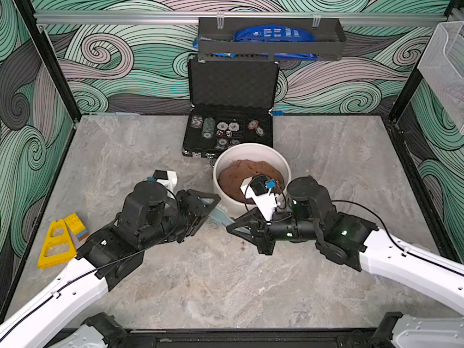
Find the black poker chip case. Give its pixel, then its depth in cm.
(242, 93), 115.2 cm
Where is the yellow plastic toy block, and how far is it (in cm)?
(61, 232), 93.2 cm
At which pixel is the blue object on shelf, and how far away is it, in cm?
(245, 35), 94.7 cm
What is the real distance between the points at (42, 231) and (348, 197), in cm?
89.5
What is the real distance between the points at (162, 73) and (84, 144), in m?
0.36
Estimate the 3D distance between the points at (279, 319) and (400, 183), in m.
0.57
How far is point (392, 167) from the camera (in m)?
1.09
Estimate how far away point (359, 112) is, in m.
1.28
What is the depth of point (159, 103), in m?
1.23
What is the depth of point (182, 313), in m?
0.81
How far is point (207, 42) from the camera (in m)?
0.93
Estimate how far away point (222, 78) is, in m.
1.11
